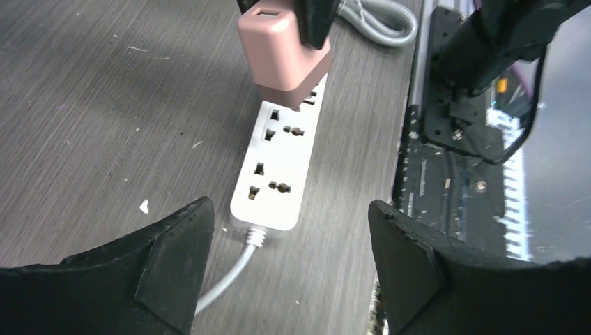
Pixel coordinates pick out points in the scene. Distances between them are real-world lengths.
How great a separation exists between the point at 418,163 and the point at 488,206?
76 mm

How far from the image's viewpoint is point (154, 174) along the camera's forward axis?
0.239 metres

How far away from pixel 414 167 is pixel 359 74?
0.113 metres

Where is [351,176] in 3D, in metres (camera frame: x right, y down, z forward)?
(0.051, 0.006, 0.271)

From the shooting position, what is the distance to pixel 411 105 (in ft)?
1.041

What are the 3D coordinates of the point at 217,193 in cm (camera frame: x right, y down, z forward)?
(-6.3, 1.9, 24.3)

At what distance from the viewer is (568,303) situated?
0.145 feet

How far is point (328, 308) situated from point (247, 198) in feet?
0.340

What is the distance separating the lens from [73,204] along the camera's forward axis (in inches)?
8.64

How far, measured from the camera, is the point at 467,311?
0.209ft

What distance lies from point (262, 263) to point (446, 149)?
210 mm

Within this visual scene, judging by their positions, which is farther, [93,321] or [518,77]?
[518,77]

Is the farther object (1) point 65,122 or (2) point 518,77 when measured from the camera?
(2) point 518,77

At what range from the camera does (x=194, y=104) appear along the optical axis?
269mm

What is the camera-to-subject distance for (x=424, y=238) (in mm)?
91

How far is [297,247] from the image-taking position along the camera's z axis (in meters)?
0.239

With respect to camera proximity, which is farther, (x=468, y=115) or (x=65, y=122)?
(x=468, y=115)

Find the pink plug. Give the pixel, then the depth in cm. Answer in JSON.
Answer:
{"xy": [282, 52], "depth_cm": 13.0}
